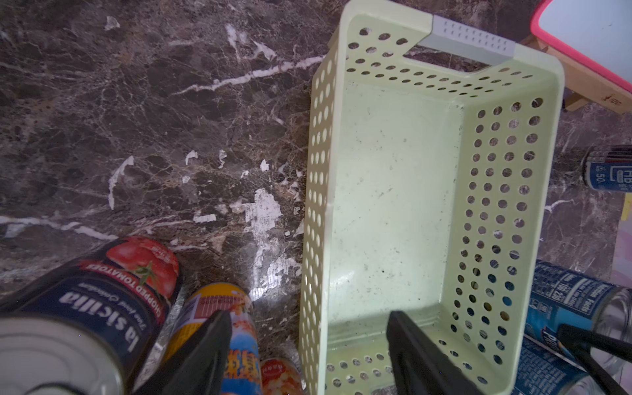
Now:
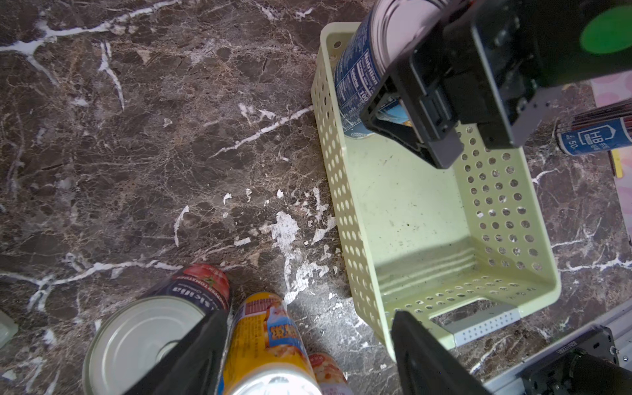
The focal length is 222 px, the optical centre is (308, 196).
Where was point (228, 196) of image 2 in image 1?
[193, 154]
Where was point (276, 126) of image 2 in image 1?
[275, 72]
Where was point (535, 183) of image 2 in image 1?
[548, 211]
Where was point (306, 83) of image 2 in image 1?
[326, 21]
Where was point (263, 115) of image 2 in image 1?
[259, 50]
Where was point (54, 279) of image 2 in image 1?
out of view
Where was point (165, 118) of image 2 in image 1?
[108, 16]
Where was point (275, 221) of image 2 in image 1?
[252, 200]
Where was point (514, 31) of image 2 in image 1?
moved
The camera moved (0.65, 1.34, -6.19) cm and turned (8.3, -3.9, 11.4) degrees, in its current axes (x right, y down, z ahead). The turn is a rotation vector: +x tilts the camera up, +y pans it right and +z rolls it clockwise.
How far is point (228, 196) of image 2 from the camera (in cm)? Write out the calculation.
Same point in image 1: (193, 154)
Lens distortion: small
Without the rotation = (193, 154) rotated by (-8.3, 3.9, -11.4) degrees = (210, 208)
Disparity in x = 210 - 228 = -18 px
Pixels from centre = 210 - 308 = -98 px
Depth = (focal length × move right - pixels from centre × move ahead) / disparity = (222 × 0.65 - (-98) × (-6.19)) / (-18) = (144.3 - 606.62) / (-18) = -462.32 / (-18) = 25.7 cm
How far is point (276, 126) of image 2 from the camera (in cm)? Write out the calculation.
Same point in image 1: (275, 72)
Lens distortion: small, but non-square pixels can throw off triangulation
Depth ≈ 27.6 cm
